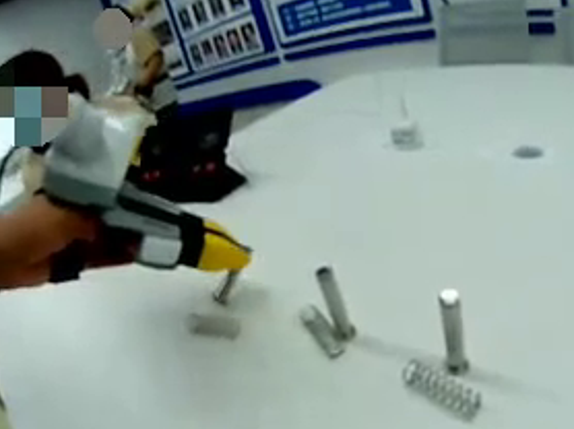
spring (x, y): (444, 390)
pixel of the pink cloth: No pink cloth in this image
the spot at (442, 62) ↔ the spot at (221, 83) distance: 2171 millimetres
